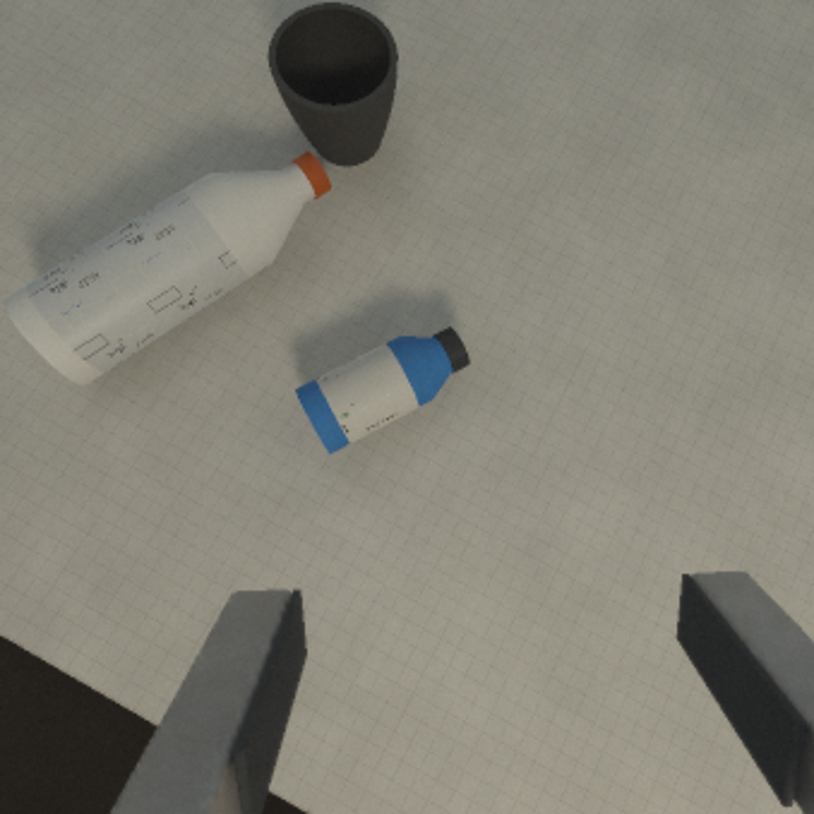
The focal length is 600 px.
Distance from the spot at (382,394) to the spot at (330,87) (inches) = 10.0
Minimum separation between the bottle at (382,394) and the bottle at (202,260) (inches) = 3.4
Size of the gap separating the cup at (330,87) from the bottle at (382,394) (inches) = 5.7
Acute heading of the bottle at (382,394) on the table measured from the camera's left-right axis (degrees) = 28
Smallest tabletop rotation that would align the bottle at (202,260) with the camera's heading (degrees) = 56
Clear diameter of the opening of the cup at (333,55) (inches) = 3.0
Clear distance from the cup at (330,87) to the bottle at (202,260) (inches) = 0.5
